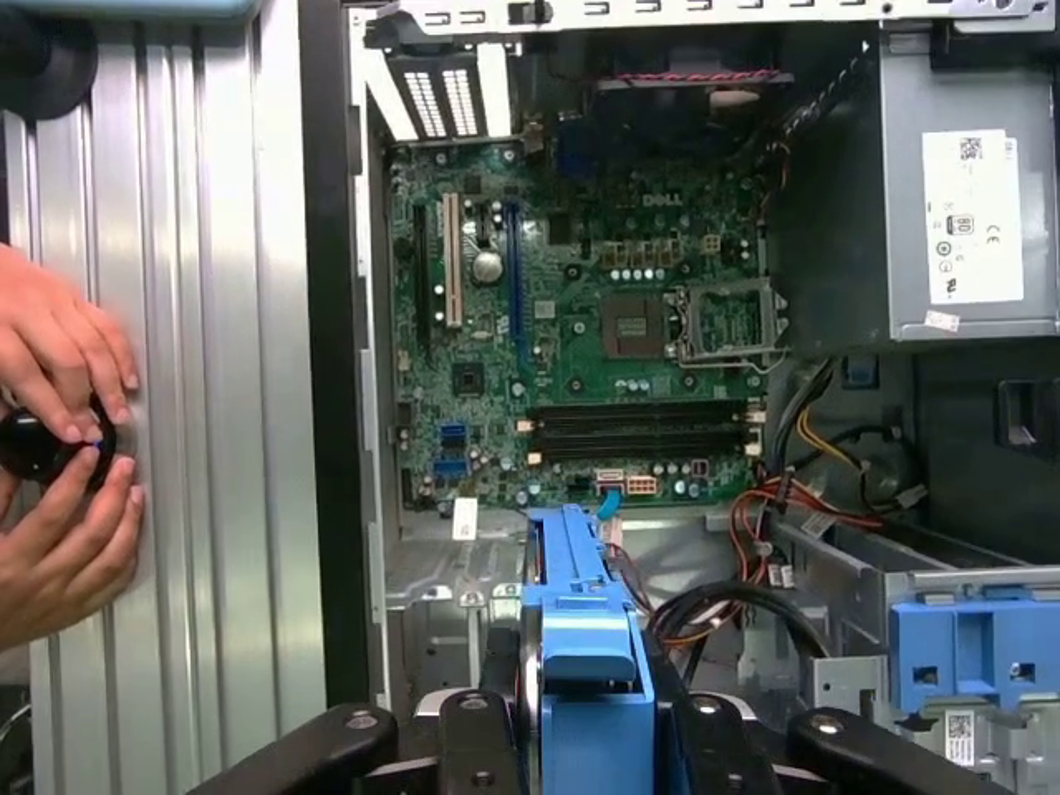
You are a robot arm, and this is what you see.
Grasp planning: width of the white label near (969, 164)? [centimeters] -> 4 cm
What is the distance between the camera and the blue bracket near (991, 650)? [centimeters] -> 28 cm
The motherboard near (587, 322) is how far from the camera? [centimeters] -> 44 cm
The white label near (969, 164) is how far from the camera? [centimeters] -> 29 cm
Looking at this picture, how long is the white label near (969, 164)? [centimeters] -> 8 cm
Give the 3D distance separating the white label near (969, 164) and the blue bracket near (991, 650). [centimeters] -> 22 cm
